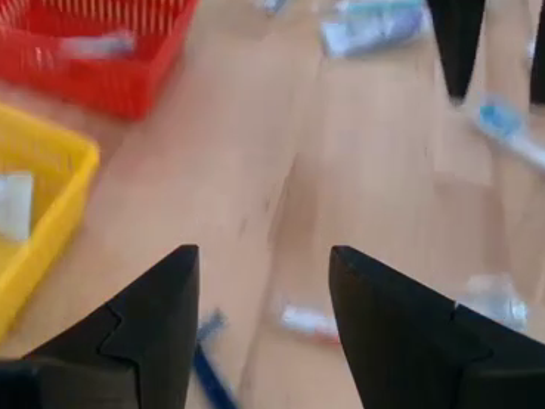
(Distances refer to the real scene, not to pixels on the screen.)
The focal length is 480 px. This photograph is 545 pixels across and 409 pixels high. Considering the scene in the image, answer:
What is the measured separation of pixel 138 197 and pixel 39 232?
8.7 cm

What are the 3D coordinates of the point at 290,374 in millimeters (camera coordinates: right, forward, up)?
(8, 242, -84)

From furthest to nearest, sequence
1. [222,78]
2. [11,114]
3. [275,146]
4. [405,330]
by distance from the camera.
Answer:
[222,78]
[275,146]
[11,114]
[405,330]

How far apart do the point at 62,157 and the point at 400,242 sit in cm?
20.0

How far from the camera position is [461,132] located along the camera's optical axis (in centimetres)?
36.3

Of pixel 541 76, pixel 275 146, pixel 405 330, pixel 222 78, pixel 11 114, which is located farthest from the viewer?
pixel 222 78

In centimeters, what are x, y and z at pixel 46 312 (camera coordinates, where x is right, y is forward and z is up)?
(-11.4, 23.3, -5.5)

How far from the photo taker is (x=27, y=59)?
10.87 inches

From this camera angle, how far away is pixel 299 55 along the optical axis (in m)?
0.379

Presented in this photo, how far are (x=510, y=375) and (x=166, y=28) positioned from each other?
0.351 metres

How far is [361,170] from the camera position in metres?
0.324

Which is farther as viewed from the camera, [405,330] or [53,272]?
[53,272]

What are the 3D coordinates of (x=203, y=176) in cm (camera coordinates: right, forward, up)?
(-4.4, 29.8, 1.8)

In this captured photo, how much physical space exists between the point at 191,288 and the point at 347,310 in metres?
0.031

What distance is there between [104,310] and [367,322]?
4.5 centimetres

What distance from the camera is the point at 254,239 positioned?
28.0cm

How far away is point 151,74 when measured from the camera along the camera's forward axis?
267 mm

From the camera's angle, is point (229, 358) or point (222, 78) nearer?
point (229, 358)

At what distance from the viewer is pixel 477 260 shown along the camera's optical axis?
0.302 metres

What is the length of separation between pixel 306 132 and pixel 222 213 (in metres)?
0.092

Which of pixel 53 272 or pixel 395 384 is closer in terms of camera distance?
pixel 395 384

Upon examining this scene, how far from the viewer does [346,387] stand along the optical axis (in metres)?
0.244

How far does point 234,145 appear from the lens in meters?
0.316
